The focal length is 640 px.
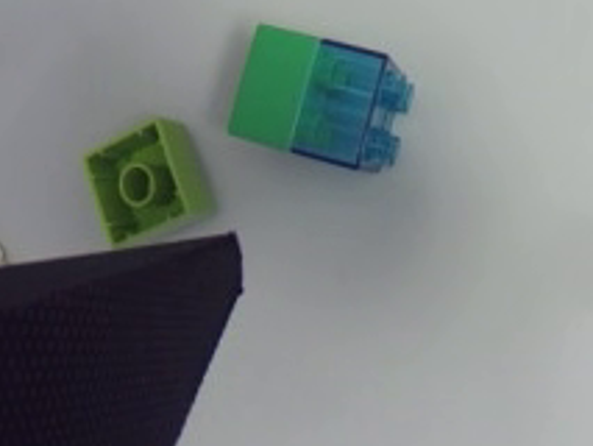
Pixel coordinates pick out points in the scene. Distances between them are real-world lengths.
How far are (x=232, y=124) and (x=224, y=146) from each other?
35 millimetres

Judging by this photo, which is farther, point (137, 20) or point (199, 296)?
point (137, 20)

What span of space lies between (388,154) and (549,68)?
0.06 metres

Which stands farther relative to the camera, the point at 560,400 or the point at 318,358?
the point at 318,358

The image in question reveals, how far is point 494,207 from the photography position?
180mm

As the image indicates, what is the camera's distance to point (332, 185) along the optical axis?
0.20m

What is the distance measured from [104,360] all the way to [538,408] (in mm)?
147

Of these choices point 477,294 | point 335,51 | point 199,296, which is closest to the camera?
point 199,296

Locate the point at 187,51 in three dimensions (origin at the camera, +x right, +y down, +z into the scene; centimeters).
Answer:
(-3.8, -5.6, 20.9)

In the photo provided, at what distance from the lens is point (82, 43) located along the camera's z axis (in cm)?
22.3

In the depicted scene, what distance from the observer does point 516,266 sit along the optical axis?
17.9cm

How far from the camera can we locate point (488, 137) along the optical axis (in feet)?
0.59

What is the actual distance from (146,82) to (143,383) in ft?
0.50

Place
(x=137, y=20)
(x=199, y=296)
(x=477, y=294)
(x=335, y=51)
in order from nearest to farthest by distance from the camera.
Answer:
(x=199, y=296), (x=335, y=51), (x=477, y=294), (x=137, y=20)

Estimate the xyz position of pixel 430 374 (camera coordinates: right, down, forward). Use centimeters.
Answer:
(3.9, 4.7, 18.8)

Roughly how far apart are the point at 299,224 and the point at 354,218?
1.8 centimetres

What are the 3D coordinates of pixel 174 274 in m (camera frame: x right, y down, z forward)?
(-0.018, 0.008, 0.091)

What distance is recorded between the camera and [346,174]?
193 mm

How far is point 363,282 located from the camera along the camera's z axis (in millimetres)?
193

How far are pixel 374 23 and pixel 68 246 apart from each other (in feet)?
0.45

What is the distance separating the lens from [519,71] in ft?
0.58

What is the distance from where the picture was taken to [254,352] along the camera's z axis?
8.10 inches
